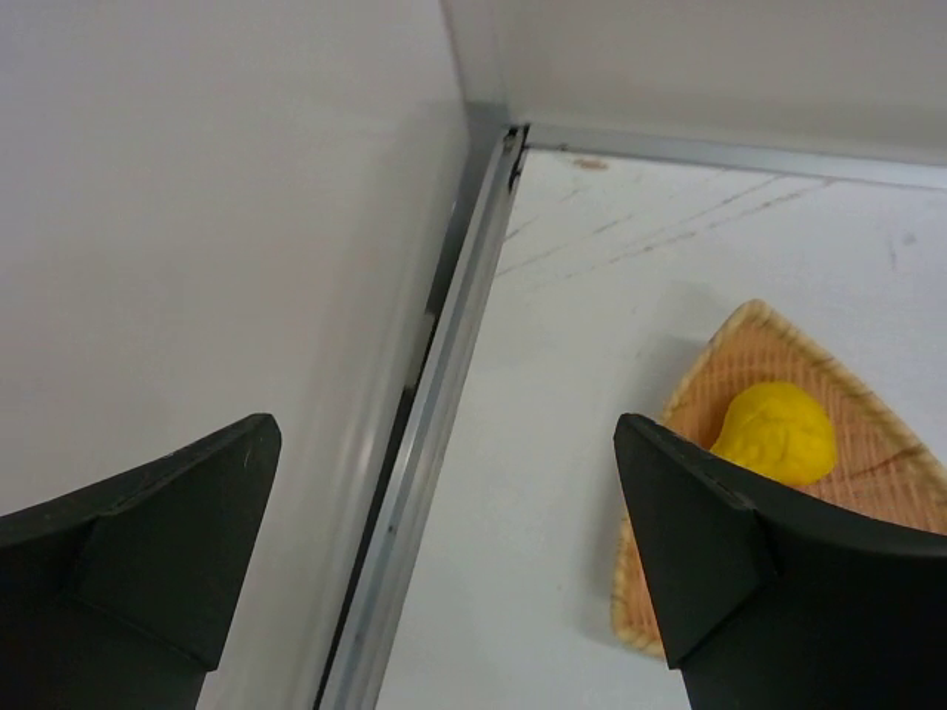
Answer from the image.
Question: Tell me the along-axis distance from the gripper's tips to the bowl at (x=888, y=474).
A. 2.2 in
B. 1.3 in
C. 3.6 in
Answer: C

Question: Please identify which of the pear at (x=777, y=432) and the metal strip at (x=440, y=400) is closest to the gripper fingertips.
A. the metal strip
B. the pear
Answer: B

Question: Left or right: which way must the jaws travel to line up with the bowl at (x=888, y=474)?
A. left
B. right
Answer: B

